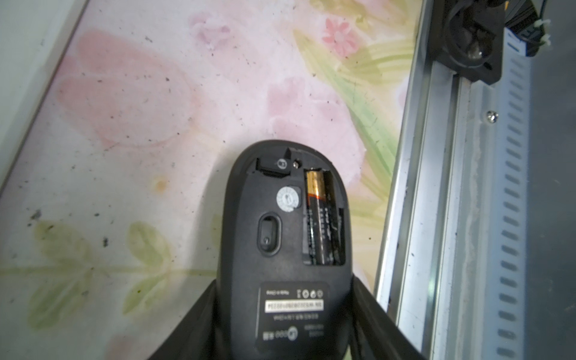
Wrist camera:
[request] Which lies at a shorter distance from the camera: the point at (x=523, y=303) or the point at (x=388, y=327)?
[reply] the point at (x=388, y=327)
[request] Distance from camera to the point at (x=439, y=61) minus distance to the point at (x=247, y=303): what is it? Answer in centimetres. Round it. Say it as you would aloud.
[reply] ten centimetres
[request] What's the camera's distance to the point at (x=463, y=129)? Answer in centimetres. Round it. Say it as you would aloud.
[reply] sixteen centimetres
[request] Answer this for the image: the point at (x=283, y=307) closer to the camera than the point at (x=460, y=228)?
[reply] yes
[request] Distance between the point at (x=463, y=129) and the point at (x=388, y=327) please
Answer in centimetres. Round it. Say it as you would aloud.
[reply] seventeen centimetres
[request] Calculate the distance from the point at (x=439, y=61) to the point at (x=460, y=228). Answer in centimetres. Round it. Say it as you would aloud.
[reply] thirteen centimetres
